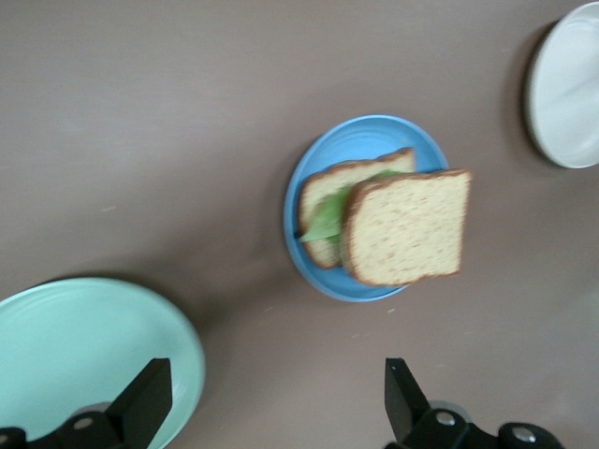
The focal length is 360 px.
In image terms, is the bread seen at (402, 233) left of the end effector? no
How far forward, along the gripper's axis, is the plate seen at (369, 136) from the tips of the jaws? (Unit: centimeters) I'd say 23.8 centimeters.
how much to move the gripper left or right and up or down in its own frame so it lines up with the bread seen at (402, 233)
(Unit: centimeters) It's 10.9 centimeters to the right and 4.0 centimeters up.
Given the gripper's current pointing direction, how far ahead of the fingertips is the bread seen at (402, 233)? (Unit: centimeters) It's 19.7 centimeters.
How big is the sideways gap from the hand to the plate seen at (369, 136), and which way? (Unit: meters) About 0.082 meters to the right.
